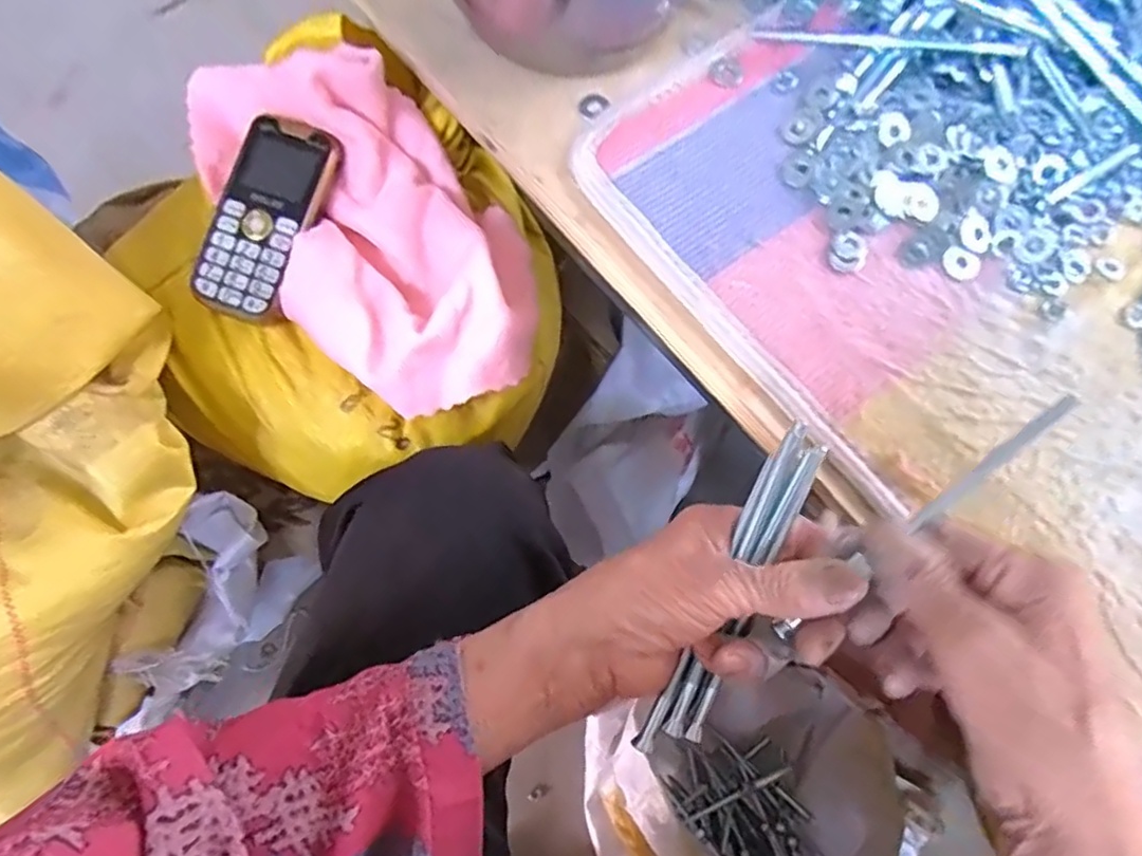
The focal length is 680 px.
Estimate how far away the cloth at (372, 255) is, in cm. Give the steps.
Edge pixels: (232, 66), (497, 393)
True span: about 26.4 cm
Span in the image = sqrt((497 - 232)^2 + (393 - 66)^2) = 421 px
Distance from the camera = focal length * true span / span in the image = 680 * 26.4 / 421 = 42.6 cm
